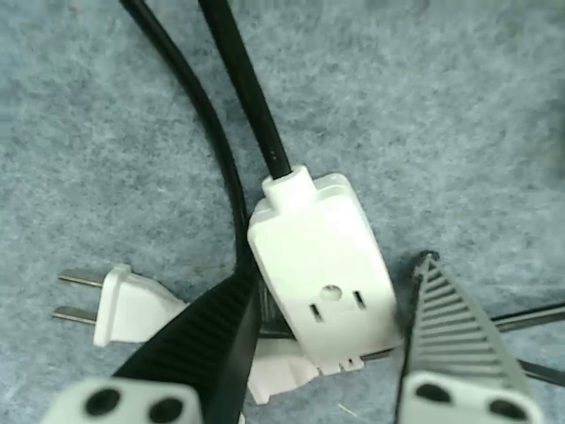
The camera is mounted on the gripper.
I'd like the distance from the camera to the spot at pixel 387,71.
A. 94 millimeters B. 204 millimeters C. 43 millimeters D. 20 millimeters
A
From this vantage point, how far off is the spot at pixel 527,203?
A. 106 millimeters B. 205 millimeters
A
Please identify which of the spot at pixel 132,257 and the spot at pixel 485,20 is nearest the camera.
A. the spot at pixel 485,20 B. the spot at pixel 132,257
A
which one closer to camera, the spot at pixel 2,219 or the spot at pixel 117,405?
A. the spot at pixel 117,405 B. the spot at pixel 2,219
A
